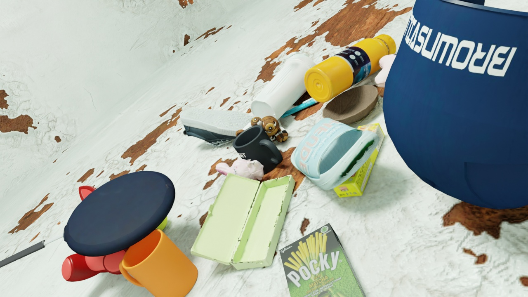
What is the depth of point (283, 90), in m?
0.879
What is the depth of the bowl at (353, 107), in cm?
75.3
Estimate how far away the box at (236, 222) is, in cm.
63.9
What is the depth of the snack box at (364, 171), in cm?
61.3
